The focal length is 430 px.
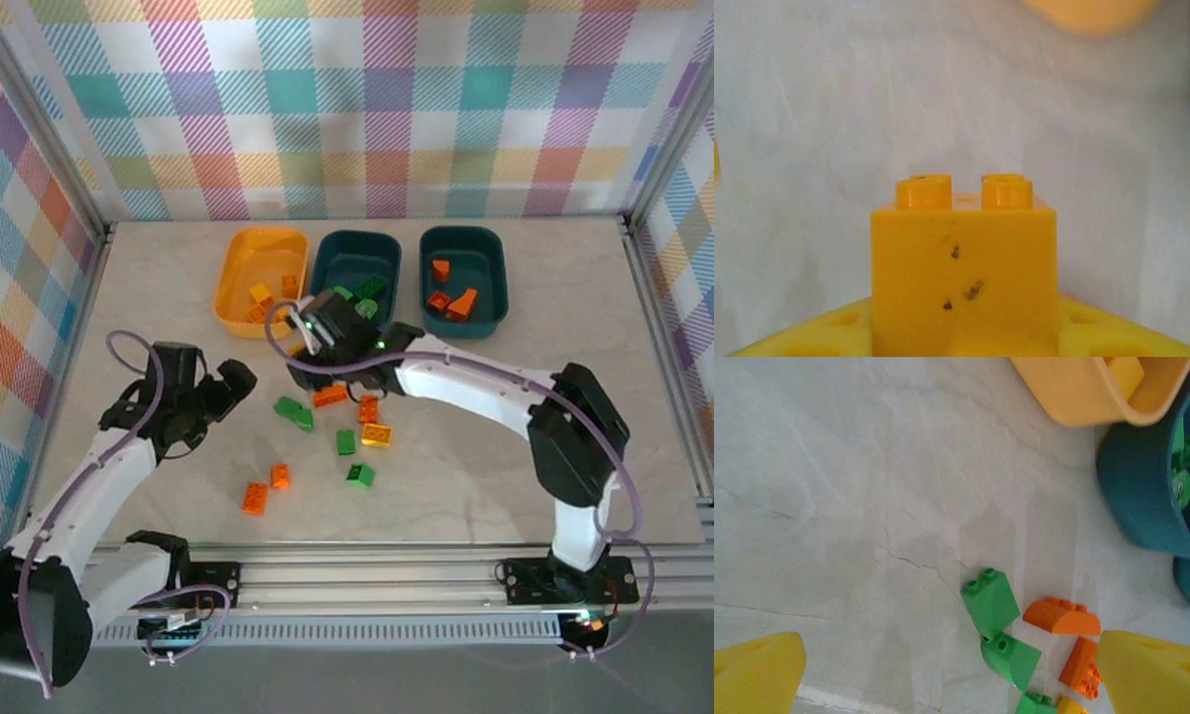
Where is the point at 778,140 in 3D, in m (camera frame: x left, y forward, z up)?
(0.109, 0.272, 0.024)

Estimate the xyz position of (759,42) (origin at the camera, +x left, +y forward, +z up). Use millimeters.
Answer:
(131, 291, 93)

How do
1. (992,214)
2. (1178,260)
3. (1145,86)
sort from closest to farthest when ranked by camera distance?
1. (992,214)
2. (1178,260)
3. (1145,86)

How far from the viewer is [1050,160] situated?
0.23 metres

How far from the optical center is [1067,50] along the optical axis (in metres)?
0.24

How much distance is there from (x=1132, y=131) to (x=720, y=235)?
0.813 feet

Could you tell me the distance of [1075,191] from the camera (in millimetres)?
228

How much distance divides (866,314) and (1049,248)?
1.46 inches

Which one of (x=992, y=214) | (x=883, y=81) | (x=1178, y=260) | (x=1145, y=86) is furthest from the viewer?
(x=883, y=81)

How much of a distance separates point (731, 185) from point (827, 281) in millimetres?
90

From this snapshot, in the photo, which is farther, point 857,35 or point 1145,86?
point 857,35

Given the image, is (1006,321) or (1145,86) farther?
(1145,86)

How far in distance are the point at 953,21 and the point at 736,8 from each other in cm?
16.0

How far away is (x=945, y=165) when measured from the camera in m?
0.25

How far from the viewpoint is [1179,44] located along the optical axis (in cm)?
23.2

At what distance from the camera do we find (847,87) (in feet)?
0.89

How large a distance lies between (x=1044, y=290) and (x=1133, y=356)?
1.6 cm

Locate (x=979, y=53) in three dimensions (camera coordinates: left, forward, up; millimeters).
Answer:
(-16, 256, 75)

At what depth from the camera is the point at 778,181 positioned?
26.6 cm

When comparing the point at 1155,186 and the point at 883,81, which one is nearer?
the point at 1155,186

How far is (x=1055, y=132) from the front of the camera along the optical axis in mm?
237

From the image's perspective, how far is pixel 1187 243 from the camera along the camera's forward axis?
21.2 cm
